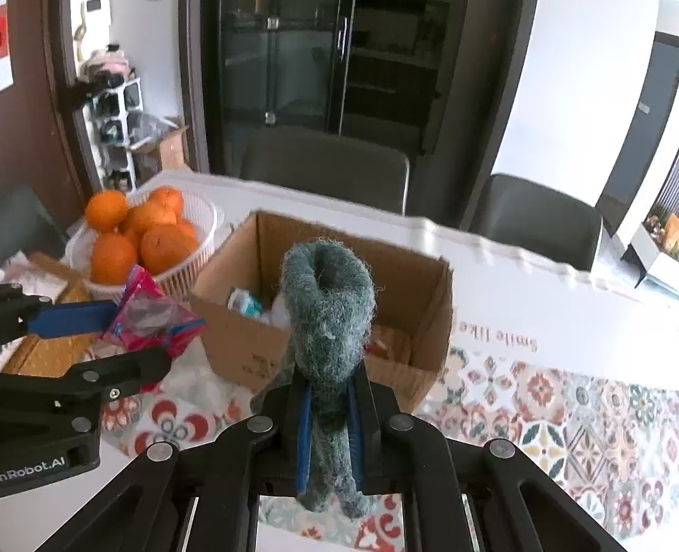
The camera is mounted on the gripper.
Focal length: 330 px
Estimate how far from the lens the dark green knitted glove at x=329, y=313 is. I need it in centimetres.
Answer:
Roughly 9.4 centimetres.
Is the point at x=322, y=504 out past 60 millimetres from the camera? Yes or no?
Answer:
yes
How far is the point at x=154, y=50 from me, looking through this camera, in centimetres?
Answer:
Estimated at 121.9 centimetres.
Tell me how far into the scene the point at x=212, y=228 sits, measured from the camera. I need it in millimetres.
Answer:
459 millimetres or so.
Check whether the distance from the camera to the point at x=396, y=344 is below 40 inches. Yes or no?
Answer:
yes
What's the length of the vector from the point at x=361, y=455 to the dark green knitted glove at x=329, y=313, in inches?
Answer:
About 1.6 inches apart.
